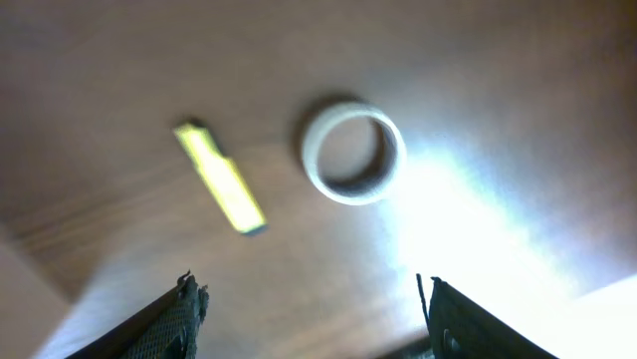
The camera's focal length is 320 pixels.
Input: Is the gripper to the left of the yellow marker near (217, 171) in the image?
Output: No
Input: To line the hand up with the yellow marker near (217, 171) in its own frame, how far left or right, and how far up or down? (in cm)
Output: 9.0 cm left / 4.4 cm down
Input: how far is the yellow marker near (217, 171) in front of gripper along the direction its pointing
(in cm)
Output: 19.6 cm
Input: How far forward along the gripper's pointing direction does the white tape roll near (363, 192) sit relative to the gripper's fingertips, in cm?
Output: 21.0 cm
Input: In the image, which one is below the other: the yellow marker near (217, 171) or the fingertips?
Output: The fingertips
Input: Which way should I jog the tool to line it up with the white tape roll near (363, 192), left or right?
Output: Right
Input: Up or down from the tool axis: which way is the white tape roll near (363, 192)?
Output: Down
